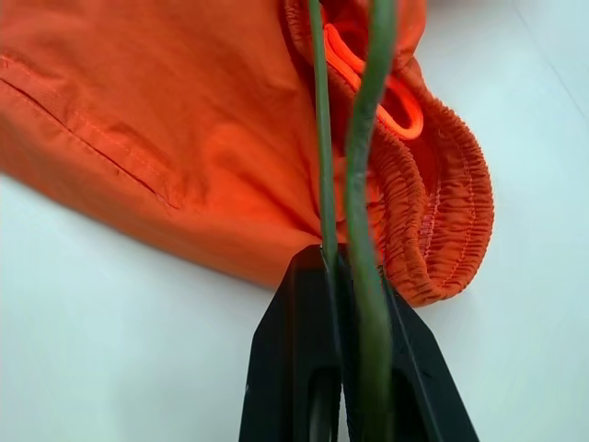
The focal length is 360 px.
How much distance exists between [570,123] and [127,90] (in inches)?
11.64

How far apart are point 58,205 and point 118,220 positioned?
28 millimetres

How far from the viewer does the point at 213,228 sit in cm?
12.8

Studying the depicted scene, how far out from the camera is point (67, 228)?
12.7cm

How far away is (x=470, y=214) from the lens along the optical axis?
0.133 metres

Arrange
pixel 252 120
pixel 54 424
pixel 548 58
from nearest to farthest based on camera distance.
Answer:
pixel 54 424 < pixel 252 120 < pixel 548 58

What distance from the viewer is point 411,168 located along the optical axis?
0.134 metres

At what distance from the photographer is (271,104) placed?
144mm

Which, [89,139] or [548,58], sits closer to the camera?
[89,139]

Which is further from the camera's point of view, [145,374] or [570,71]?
[570,71]

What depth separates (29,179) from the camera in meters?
0.126

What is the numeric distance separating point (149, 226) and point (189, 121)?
4.2 centimetres

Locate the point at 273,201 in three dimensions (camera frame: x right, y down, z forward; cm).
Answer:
(-0.6, -0.8, 14.0)

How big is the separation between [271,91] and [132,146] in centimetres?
5.8

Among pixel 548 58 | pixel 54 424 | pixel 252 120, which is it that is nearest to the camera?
pixel 54 424

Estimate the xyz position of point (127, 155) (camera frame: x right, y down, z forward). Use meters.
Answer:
(-0.055, -0.022, 0.121)

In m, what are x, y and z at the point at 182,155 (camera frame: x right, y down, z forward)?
(-0.039, -0.024, 0.130)

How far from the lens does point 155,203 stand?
0.120 m

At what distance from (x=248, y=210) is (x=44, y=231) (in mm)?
71

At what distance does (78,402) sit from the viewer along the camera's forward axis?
11.4 centimetres

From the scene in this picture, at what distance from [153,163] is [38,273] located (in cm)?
5.3

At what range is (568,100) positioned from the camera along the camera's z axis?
27.2 centimetres

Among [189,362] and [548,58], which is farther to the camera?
[548,58]
